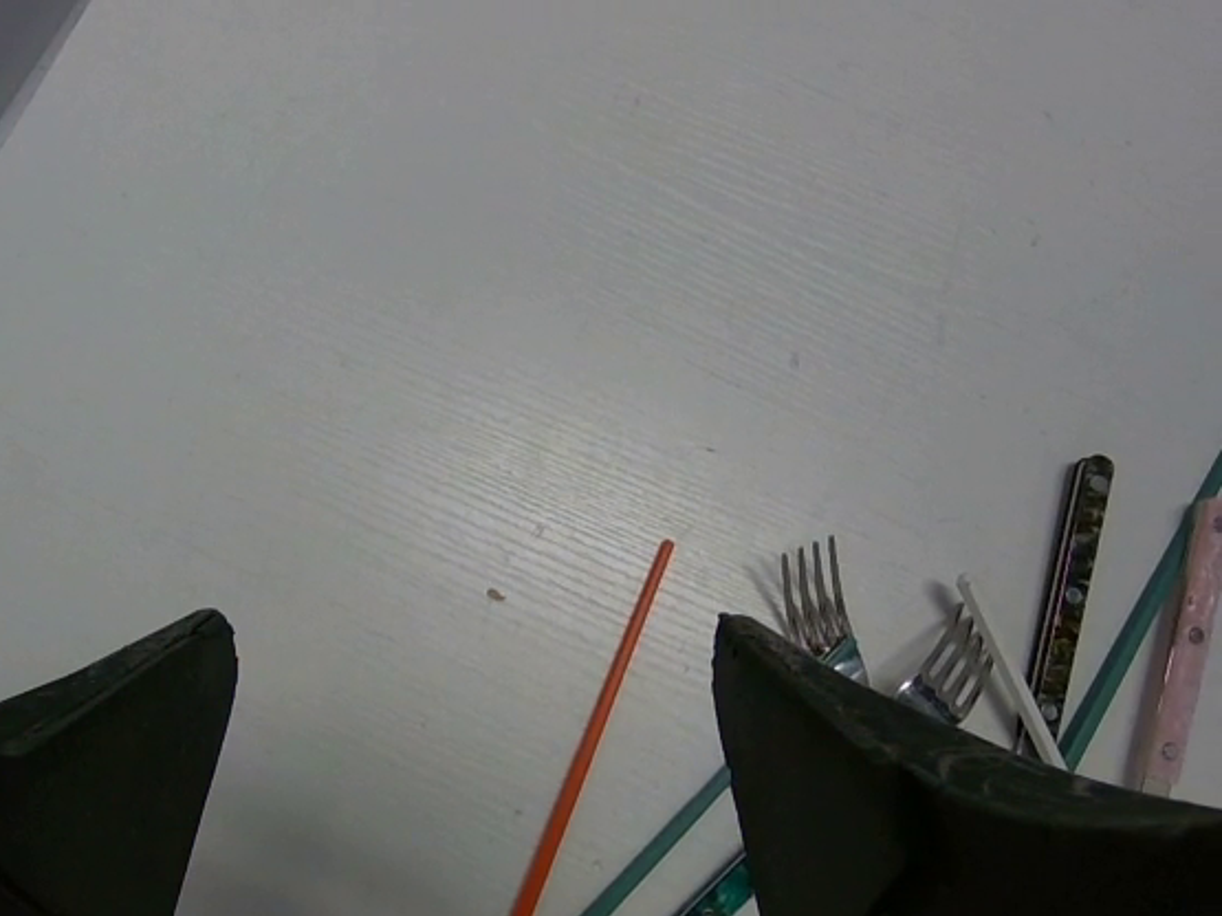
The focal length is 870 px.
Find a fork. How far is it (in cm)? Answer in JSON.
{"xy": [945, 688], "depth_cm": 32.9}
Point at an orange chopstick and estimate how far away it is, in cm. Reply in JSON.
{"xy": [525, 908], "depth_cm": 30.7}
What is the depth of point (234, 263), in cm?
33.7
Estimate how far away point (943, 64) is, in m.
0.37
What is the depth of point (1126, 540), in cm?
34.2
